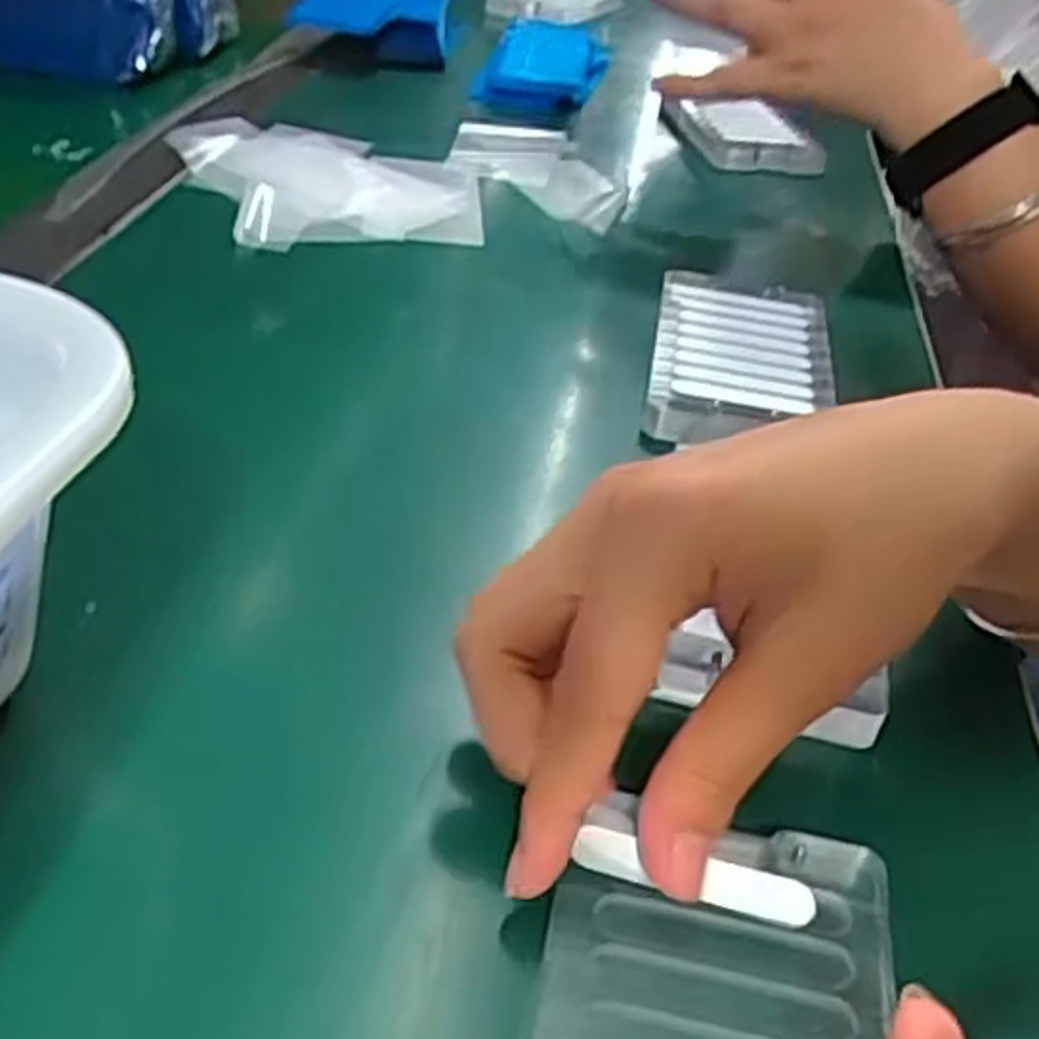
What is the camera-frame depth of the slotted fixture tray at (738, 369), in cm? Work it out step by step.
Edges: (648, 379), (834, 379)
True size across the view ≈ 7.3 cm
Size in the image = 834 - 648 = 186 px
Focal length ≈ 1070 px
Depth = focal length · true size / size in the image = 1070 · 7.3 / 186 = 42.0 cm
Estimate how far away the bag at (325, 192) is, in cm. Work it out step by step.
Edges: (187, 184), (478, 184)
True size across the view ≈ 14.3 cm
Size in the image = 478 - 187 = 291 px
Depth = focal length · true size / size in the image = 1070 · 14.3 / 291 = 52.6 cm
